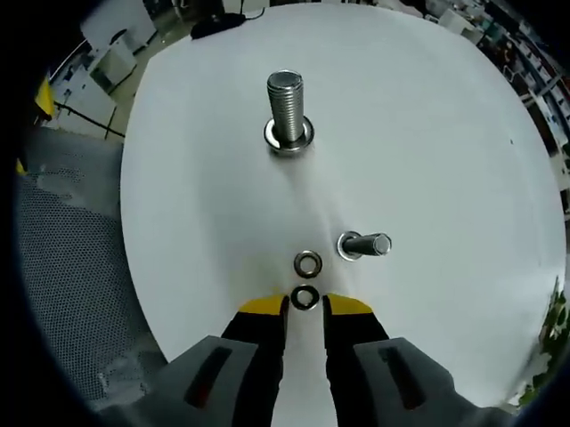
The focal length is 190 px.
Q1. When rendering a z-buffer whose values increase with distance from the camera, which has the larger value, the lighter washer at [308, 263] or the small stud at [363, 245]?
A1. the lighter washer

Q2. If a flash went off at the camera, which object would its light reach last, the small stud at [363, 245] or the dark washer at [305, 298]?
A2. the dark washer

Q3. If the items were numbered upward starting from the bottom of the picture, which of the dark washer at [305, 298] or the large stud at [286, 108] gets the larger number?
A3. the large stud

